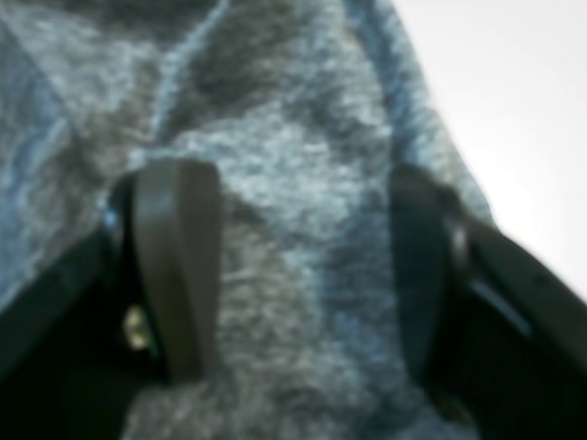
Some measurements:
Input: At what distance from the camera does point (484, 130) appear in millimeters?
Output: 127 mm
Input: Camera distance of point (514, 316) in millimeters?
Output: 73 mm
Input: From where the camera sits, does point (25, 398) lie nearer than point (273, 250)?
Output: yes
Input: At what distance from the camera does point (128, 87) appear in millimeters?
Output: 122 mm
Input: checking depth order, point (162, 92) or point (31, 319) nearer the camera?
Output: point (31, 319)
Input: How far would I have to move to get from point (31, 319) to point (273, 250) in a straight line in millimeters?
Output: 52 mm
